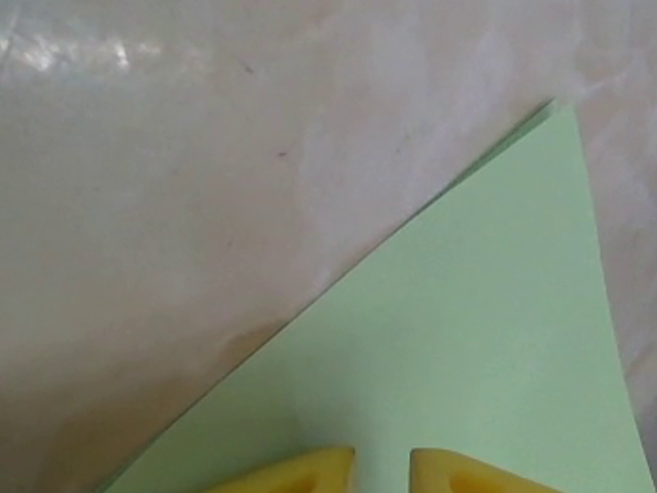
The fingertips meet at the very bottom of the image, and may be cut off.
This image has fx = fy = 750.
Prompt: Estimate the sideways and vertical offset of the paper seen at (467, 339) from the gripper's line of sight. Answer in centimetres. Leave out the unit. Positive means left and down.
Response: (-1.3, -0.4)

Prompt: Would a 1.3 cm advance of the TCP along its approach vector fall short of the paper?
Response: Yes.

